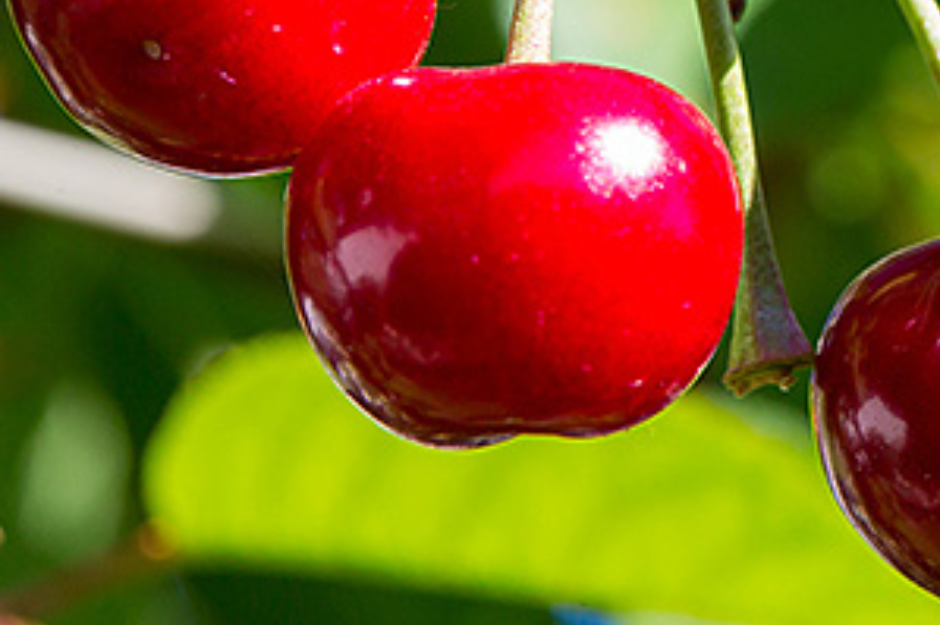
How far off is the cherry seen at column 514, row 249 from whoever took this picture?
A: 30.2 cm
B: 42.5 cm
C: 21.4 cm
D: 15.2 cm
Answer: D
Compute the depth of the cherry stem seen at column 759, row 277 in camera coordinates.
A: 7.9 cm
B: 16.8 cm
C: 1.8 cm
D: 3.8 cm
Answer: B
Checking: how far is the spot at column 932, row 488 from my camera right now?
A: 4.1 cm
B: 16.3 cm
C: 2.1 cm
D: 8.2 cm
Answer: B
Say how far the cherry stem seen at column 759, row 277 is from the cherry seen at column 514, row 249.
Answer: 1.9 cm
Estimate the true distance between the spot at column 394, row 381 and the spot at column 869, row 416.
Answer: 2.3 cm
How far off is the spot at column 256, row 61 from whoever took this picture?
A: 30.8 cm
B: 8.0 cm
C: 4.1 cm
D: 15.7 cm
Answer: D
I want to know how far the spot at column 394, row 381 is from the camera.
A: 15.5 cm
B: 31.5 cm
Answer: A
